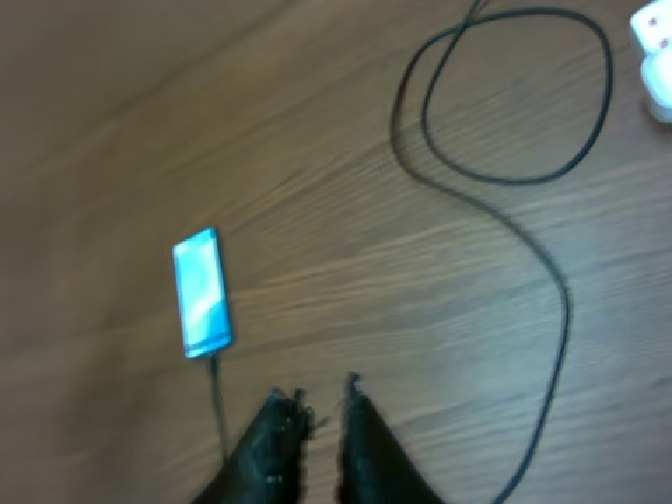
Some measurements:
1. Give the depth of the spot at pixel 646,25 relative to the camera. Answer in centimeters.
approximately 36.8 cm
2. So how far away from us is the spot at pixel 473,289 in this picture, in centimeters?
approximately 41.8 cm
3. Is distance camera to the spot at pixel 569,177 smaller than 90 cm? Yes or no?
yes
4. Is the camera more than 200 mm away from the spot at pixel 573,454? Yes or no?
yes
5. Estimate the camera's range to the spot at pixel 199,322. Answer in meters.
approximately 0.565 m
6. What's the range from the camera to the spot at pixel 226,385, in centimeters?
approximately 53.4 cm
